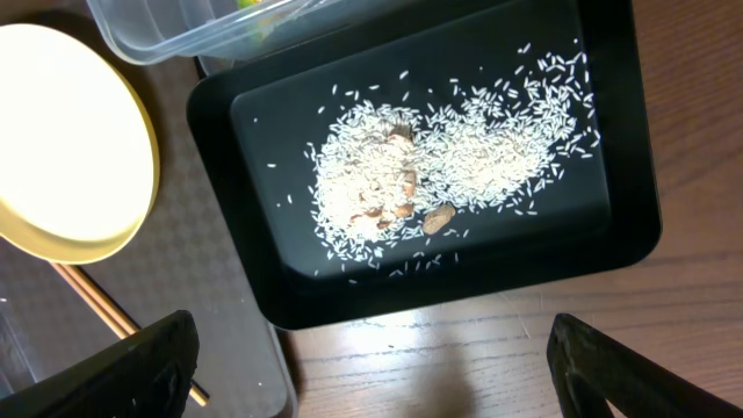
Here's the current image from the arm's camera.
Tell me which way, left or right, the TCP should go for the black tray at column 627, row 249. Right.
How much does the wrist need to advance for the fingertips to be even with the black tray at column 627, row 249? 137 millimetres.
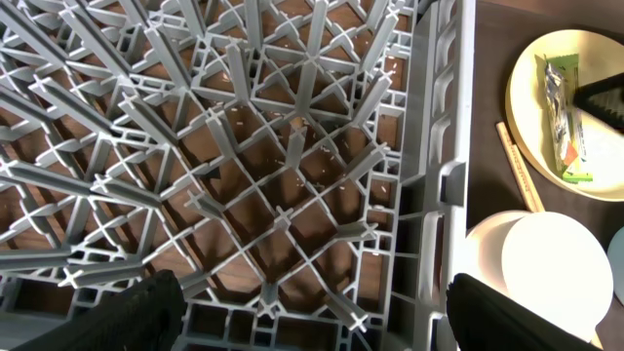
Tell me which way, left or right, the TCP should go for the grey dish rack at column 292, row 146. Left.
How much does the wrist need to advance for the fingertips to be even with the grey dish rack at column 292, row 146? 142 millimetres.
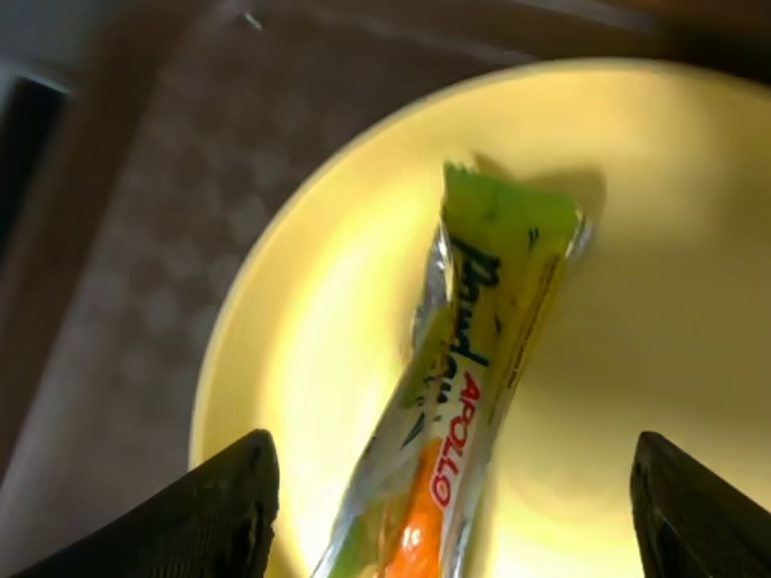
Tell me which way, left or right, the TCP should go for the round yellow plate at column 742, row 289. Right.
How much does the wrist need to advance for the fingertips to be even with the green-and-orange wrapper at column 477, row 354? 29 millimetres.
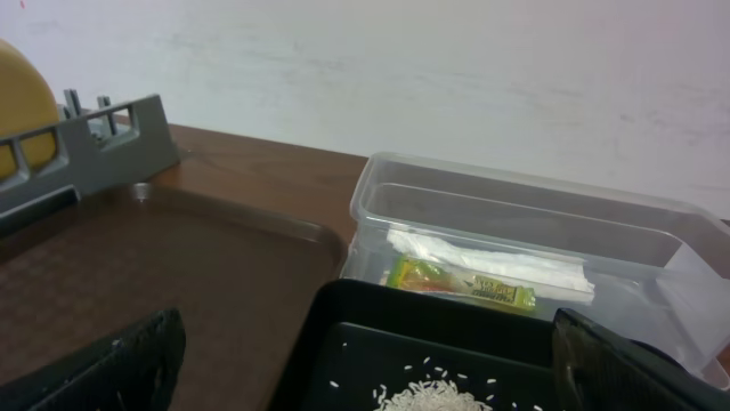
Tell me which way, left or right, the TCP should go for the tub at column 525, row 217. Right.
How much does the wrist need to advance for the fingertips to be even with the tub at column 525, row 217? 269 millimetres.
